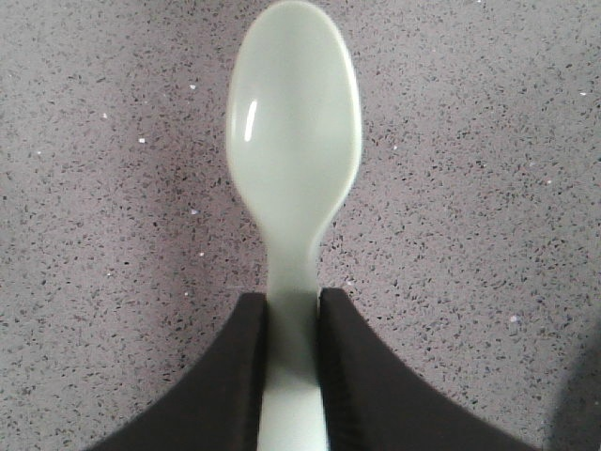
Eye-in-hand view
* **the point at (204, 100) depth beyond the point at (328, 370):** 172 millimeters
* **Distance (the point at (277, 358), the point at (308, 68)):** 75 millimeters
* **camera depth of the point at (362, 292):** 257 millimeters
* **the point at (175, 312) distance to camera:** 250 millimeters
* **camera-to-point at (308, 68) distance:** 125 millimeters
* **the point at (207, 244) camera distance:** 257 millimeters
